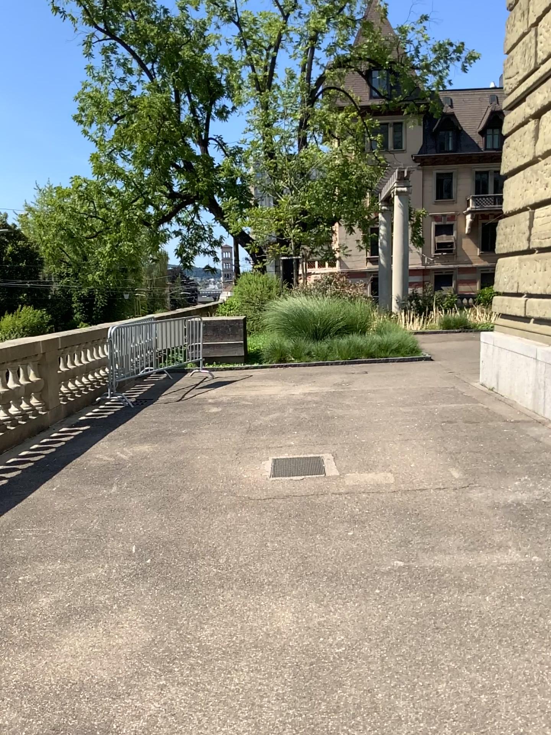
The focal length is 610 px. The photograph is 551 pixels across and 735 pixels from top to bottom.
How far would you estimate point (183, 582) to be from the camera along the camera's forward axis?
3207 mm

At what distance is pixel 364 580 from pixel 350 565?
18 centimetres

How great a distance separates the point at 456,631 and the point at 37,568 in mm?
2266

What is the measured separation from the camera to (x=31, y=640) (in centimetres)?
274

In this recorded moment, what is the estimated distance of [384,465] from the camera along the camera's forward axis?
4.95 meters

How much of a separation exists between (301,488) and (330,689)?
7.81ft

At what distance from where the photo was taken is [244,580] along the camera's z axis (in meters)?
3.21

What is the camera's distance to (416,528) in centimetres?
371

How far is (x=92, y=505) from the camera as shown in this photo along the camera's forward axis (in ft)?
14.7

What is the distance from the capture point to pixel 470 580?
304 cm

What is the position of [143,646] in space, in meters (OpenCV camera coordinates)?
(-0.57, 1.25, 2.65)

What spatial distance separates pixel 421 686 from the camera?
2.26 metres

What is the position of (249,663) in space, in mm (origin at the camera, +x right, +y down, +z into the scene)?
(-100, 1238, 2479)

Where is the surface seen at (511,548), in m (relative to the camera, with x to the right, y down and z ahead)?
(1.29, 1.03, 3.33)

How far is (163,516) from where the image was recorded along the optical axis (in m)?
4.23
